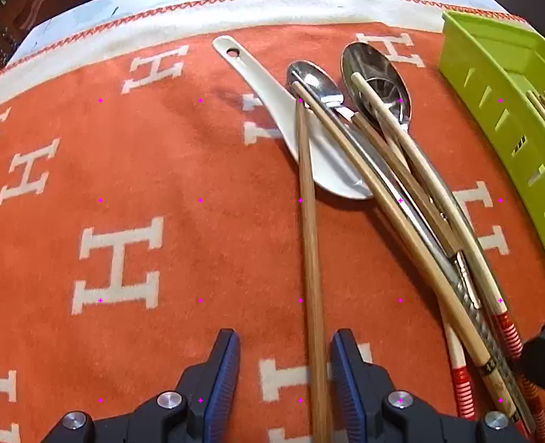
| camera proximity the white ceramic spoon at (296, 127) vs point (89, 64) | white ceramic spoon at (296, 127) |
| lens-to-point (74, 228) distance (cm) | 15 |
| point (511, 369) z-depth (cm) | 11 |
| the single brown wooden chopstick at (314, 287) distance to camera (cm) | 13 |
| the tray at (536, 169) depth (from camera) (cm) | 14 |
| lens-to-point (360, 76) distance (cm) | 17 |
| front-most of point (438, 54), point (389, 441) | point (389, 441) |
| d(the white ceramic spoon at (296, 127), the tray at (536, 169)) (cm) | 13 |
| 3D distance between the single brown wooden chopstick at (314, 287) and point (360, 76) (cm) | 12 |
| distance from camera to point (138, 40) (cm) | 23 |
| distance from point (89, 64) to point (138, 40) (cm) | 5 |
